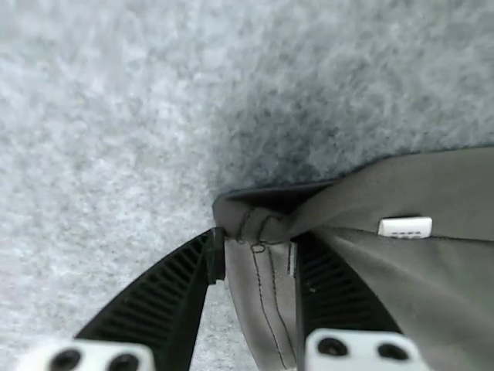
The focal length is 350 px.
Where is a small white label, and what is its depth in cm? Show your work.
Position in the image: (404, 226)
Opposite edges: (378, 227), (431, 227)
Size in pixels = 431 − 378 = 53 px
Physical size ≈ 1.8 cm
Depth = focal length × physical size / size in pixels = 350 × 1.8 / 53 = 11.9 cm
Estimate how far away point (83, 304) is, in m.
0.149
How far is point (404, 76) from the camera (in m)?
0.095
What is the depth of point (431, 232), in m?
0.122
